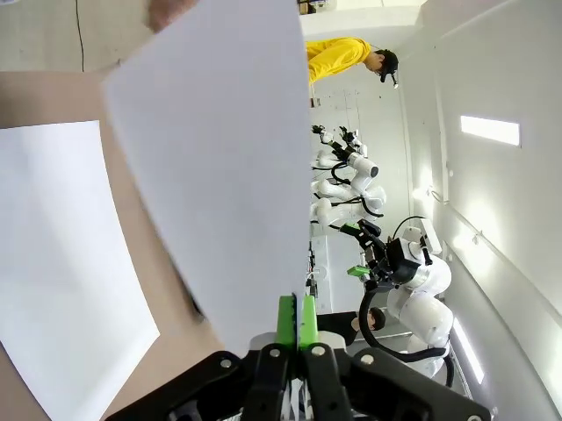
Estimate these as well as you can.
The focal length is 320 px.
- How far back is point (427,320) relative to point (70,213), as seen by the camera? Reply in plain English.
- The offset in depth of point (427,320) relative to point (70,213) is 0.35 m.
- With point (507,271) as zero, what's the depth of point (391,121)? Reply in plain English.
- With point (507,271) set to zero depth, point (391,121) sits at 2.58 m.
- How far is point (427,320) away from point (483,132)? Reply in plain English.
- The distance separating point (427,320) and point (483,132) is roughly 2.79 m.
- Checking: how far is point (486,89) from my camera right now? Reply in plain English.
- The range from the camera to point (486,89) is 2.36 m.
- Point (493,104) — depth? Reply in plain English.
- The depth of point (493,104) is 2.31 m.
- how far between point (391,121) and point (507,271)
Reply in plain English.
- The distance of point (391,121) from point (507,271) is about 3.42 m.
